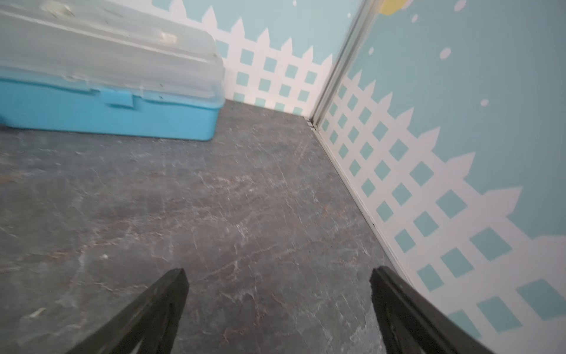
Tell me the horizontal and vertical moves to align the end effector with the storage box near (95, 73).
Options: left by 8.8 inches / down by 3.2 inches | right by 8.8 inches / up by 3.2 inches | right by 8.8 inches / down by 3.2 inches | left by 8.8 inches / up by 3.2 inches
left by 8.8 inches / up by 3.2 inches

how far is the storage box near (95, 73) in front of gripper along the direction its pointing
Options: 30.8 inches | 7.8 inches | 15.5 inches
7.8 inches

